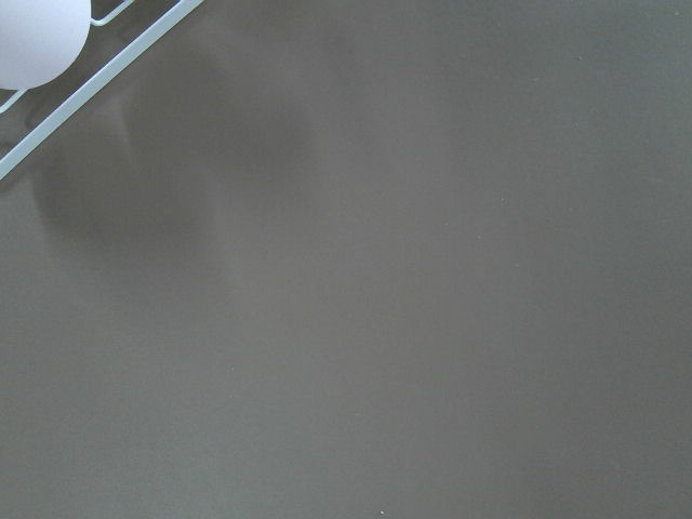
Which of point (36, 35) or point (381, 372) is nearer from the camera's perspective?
point (36, 35)

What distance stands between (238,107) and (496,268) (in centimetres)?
20.0

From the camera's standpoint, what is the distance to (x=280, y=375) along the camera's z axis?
335 millimetres

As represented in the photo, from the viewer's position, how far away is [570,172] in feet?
1.075

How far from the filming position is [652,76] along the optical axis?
1.066 feet

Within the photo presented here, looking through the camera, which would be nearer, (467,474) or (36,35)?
(36,35)

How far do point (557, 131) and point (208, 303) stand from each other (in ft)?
0.837

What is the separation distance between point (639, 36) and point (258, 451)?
37.0cm

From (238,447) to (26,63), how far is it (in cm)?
25.2

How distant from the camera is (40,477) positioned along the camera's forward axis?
1.114 ft

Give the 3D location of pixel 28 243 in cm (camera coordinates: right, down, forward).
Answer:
(-21.2, -1.2, 33.5)

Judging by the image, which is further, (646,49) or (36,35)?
(646,49)

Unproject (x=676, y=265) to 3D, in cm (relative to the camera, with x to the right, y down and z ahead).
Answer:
(21.6, 0.2, 32.9)

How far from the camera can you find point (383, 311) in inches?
13.09

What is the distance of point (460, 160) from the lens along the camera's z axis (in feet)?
1.077

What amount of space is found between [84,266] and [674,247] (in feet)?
1.276

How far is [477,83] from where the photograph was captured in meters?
0.327

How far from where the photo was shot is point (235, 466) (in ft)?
1.106

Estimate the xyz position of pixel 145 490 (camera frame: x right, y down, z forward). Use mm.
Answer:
(-136, 154, 339)

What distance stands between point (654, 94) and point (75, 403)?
43.4 cm

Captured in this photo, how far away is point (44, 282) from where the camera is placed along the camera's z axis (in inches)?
13.21
